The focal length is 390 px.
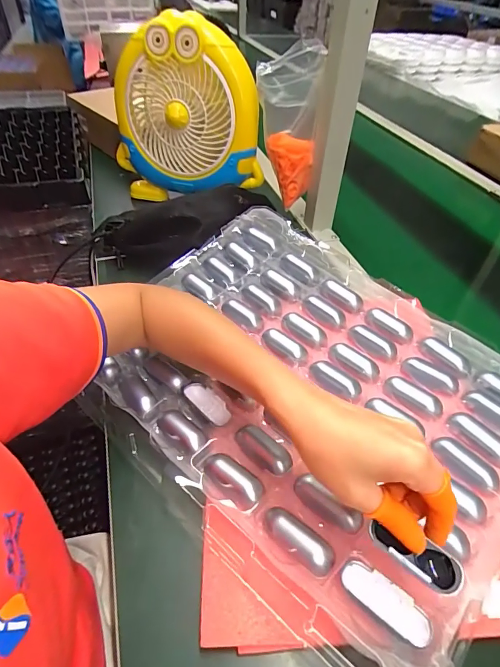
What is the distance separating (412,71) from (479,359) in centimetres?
165.8

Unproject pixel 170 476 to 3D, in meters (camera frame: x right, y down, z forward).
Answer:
(-0.070, 0.128, 0.346)

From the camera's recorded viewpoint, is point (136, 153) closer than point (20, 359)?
No

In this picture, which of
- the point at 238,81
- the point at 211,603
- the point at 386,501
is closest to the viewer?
the point at 386,501

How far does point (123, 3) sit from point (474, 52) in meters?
1.69

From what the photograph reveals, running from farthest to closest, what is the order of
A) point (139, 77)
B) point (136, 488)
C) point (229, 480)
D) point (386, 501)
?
point (139, 77) → point (136, 488) → point (229, 480) → point (386, 501)

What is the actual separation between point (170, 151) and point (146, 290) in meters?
0.40

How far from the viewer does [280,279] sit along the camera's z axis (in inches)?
19.62

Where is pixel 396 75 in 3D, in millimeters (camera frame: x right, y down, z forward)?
(608, -1066, 1608)

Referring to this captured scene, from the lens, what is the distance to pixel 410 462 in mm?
226

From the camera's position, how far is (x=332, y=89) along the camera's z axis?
1.772 ft

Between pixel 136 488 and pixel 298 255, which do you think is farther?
pixel 298 255

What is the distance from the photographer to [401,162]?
1.11 meters

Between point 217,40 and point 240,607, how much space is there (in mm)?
666

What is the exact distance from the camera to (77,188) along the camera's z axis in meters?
0.60

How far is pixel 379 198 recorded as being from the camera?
851mm

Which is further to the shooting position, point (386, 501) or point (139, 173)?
point (139, 173)

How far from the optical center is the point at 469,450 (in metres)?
0.35

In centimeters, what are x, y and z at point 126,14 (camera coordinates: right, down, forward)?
(-62.1, -161.0, 197.1)

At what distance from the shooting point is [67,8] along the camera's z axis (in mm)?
1921

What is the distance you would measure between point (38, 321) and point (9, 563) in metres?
0.14

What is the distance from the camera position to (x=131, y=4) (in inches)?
76.84

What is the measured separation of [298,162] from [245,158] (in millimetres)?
90
